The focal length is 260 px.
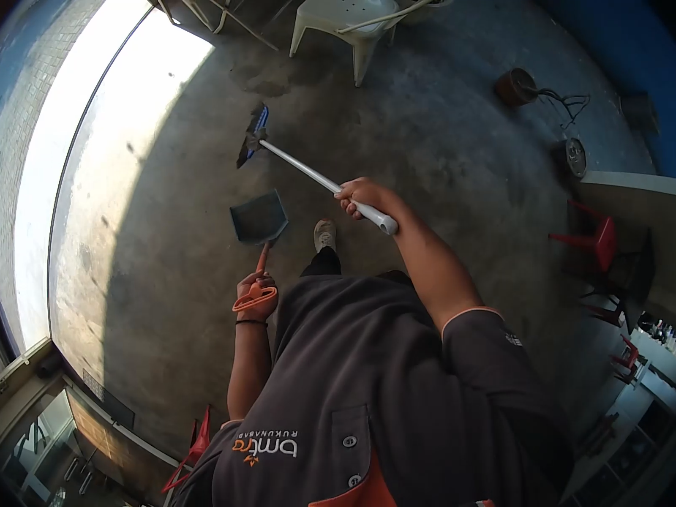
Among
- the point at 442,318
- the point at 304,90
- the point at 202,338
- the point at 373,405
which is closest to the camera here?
the point at 373,405

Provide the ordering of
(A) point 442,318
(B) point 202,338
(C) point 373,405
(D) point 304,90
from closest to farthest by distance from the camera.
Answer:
(C) point 373,405 < (A) point 442,318 < (D) point 304,90 < (B) point 202,338

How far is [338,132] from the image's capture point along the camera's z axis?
4.201 ft

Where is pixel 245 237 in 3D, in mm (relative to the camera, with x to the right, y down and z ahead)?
(-425, -75, 1148)

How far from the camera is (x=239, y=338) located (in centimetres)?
46.7

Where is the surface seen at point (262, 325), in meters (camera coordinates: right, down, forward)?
(-0.151, 0.144, 0.496)

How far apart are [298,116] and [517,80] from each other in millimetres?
1397

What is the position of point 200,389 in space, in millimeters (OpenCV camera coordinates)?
(-1156, 1138, 1760)

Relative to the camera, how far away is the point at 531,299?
163.0 centimetres

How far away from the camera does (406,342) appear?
307 mm

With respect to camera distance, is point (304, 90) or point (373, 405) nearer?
point (373, 405)

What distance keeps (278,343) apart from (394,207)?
322mm

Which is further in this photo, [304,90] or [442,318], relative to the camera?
[304,90]

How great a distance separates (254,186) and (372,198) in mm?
1013

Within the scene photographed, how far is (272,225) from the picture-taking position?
1162 millimetres

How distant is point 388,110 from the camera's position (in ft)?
4.087

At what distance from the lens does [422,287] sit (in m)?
0.385

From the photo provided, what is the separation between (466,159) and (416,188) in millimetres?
370

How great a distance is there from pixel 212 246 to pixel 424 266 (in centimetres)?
125.7

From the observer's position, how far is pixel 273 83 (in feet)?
3.757

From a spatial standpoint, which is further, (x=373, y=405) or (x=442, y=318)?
(x=442, y=318)

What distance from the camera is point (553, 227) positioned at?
1.464m

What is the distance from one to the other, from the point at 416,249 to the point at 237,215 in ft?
3.114
